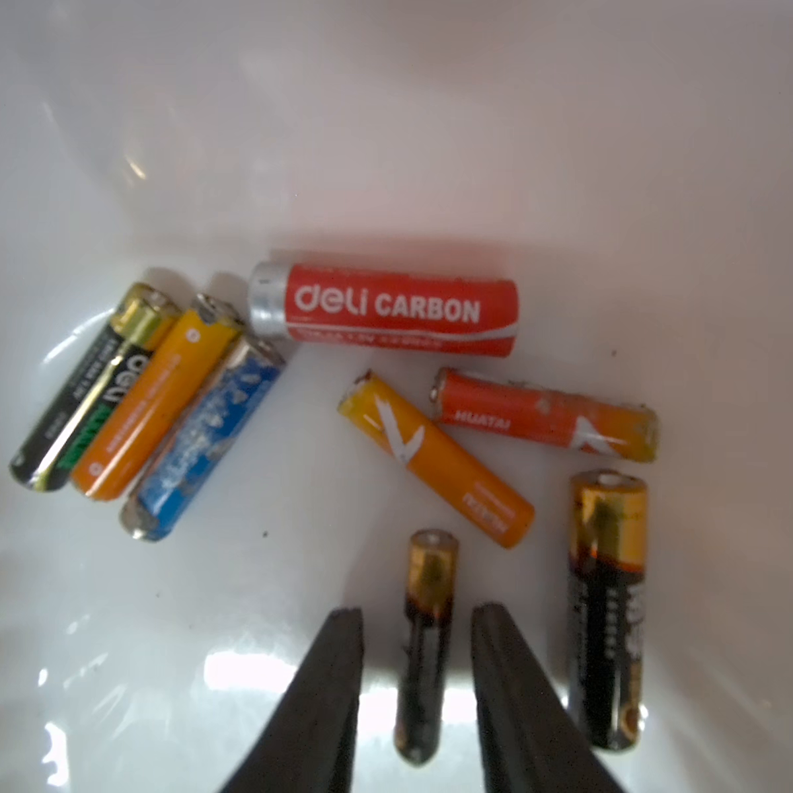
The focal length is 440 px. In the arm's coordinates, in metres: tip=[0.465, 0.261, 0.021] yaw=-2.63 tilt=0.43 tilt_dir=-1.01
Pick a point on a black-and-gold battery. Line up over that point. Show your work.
Black-and-gold battery: at (428, 576)
Where the gripper would land: (414, 644)
Error right in the picture ≈ 0.003 m
Error up in the picture ≈ 0.016 m
Picture right, in the arm's axes = (cos(yaw), sin(yaw)) = (cos(-2.63), sin(-2.63)) = (-0.872, -0.490)
Picture up, in the arm's axes = (-sin(yaw), cos(yaw)) = (0.490, -0.872)
Move = error right * picture right + error up * picture up = 0.003 * (-0.872, -0.490) + 0.016 * (0.490, -0.872) = (0.005, -0.015) m
New position = tip + move = (0.465, 0.261) + (0.005, -0.015) = (0.470, 0.246) m
Length of the move = sqrt(0.005^2 + (-0.015)^2) = 0.016 m
Lined up to begin with (within 0.02 m)? 0.016 < 0.02, so yes
